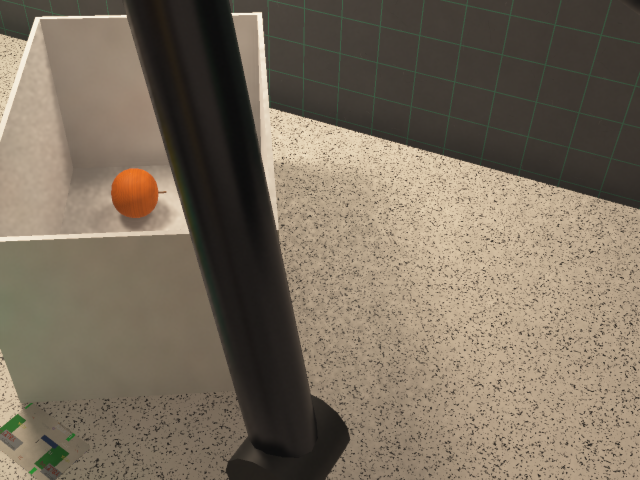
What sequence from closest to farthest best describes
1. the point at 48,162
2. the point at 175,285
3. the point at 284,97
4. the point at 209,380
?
the point at 175,285 < the point at 209,380 < the point at 48,162 < the point at 284,97

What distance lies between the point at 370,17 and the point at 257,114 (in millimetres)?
198

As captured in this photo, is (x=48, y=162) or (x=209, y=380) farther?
(x=48, y=162)

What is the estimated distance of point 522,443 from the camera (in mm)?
807

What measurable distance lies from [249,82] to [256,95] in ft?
0.069

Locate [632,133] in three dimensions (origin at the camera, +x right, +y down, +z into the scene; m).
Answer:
(0.393, -0.134, 1.040)

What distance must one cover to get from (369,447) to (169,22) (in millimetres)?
542

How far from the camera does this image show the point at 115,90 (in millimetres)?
1021

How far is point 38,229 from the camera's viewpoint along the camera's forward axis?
90.4 centimetres

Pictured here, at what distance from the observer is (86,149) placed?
3.535 ft

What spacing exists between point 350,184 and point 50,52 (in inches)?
15.94

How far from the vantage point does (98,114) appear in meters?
1.043

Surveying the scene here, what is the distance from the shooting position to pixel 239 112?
0.399 meters

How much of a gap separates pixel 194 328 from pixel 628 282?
52.1cm

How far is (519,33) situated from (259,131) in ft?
1.147

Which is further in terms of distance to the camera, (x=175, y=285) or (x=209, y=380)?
(x=209, y=380)

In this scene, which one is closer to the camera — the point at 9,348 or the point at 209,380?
the point at 9,348

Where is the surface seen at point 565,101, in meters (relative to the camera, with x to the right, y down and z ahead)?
(0.312, -0.176, 1.049)

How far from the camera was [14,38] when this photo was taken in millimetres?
1342

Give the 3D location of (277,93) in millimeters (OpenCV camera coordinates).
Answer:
(-63, -218, 1232)

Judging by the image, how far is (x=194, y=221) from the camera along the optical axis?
0.433 meters

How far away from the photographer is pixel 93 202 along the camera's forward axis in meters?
1.047

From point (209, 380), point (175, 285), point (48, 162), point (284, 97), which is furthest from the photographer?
point (284, 97)
